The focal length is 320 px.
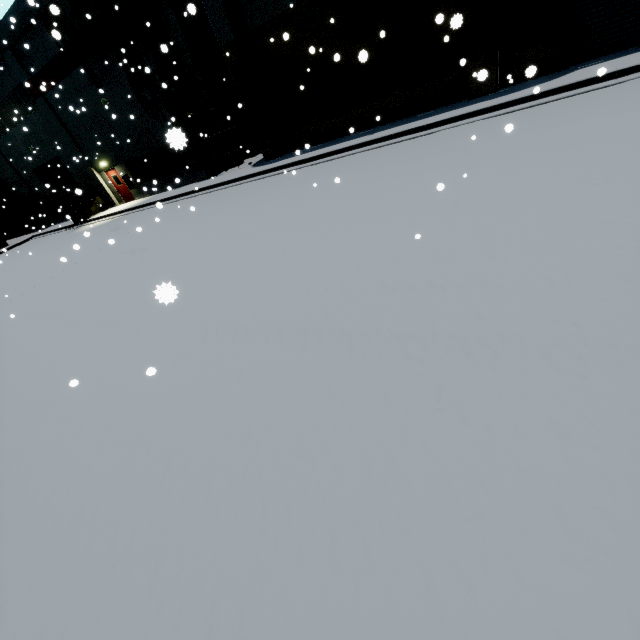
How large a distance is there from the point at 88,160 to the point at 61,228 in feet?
23.1

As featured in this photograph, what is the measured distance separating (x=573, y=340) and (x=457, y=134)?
923cm

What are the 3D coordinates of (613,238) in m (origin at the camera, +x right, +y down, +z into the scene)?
(3.43, -0.95, 3.74)

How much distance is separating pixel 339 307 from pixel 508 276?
211 centimetres

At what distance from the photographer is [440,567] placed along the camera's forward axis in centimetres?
193

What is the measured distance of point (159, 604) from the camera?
2279 mm

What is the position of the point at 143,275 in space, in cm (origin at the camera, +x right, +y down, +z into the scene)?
(-487, -123, 884)

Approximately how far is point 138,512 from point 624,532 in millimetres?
3600

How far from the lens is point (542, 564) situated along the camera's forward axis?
1.80 m

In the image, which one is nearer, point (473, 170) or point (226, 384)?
point (226, 384)

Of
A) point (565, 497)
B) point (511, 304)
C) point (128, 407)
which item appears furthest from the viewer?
point (128, 407)

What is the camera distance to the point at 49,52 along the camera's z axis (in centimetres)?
1872

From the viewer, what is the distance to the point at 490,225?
4.89 metres

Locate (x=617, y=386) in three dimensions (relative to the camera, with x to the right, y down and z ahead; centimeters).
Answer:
(225, 50, 242)

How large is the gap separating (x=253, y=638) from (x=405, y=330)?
2854 millimetres

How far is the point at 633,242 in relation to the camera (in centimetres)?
357

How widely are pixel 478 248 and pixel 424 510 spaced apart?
3579 mm

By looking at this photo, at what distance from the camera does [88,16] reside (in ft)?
38.9

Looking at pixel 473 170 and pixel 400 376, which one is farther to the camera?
pixel 473 170

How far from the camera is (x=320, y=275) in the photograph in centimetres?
541

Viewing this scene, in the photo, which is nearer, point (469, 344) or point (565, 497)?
point (565, 497)

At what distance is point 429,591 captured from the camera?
186 cm

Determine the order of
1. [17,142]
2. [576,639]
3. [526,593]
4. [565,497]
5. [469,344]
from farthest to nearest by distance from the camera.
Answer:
[17,142] → [469,344] → [565,497] → [526,593] → [576,639]
